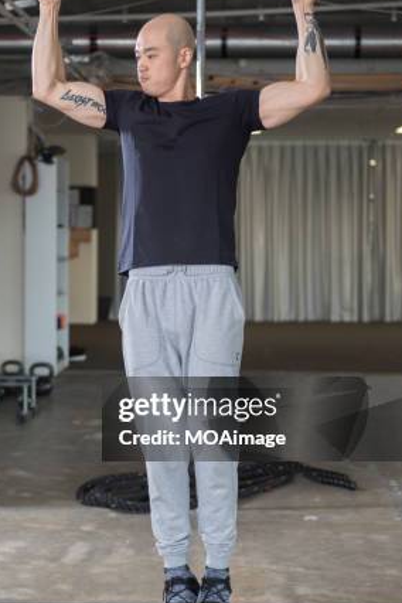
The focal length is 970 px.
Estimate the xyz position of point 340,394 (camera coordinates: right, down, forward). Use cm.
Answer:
(66, 44, 461)

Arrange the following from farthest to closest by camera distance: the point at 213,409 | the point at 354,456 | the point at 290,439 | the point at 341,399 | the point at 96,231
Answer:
the point at 96,231 > the point at 354,456 > the point at 341,399 > the point at 290,439 > the point at 213,409

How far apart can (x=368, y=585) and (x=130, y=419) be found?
5.45ft

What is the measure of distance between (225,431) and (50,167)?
6459 mm

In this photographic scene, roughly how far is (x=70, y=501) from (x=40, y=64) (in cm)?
292

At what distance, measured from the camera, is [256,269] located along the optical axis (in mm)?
14842

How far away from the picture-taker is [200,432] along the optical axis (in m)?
2.52

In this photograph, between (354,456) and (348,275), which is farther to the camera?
(348,275)

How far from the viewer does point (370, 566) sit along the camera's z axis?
3990 mm

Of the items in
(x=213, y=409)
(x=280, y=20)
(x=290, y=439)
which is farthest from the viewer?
(x=280, y=20)

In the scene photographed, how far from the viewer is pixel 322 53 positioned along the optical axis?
2.53 metres

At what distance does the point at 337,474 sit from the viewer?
544 centimetres

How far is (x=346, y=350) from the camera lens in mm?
11168

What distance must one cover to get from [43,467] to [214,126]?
3616mm

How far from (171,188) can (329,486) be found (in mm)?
3261

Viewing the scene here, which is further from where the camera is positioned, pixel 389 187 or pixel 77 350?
pixel 389 187

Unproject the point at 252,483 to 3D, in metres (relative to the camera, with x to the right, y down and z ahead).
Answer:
(0.28, 0.97, 5.21)

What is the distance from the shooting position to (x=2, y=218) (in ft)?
28.0

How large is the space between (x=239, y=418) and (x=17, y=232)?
6331 millimetres

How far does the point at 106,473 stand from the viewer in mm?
5624

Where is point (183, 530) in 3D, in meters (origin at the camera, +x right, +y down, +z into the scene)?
(-0.05, 0.60, 2.58)

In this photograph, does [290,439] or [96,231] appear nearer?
[290,439]

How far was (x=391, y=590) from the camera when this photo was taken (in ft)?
12.2
